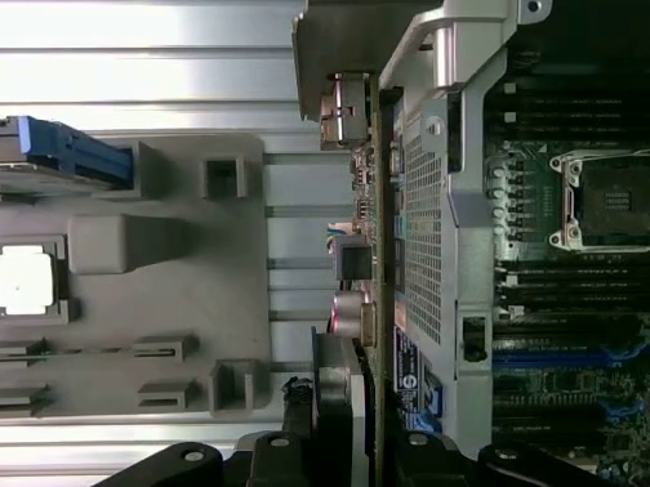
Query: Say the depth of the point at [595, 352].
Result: Estimated at 0.374 meters.
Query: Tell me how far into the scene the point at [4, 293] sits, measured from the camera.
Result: Close to 0.358 meters.
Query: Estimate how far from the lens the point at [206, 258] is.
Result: Close to 0.379 meters.
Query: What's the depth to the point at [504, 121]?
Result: I'd say 0.362 meters.
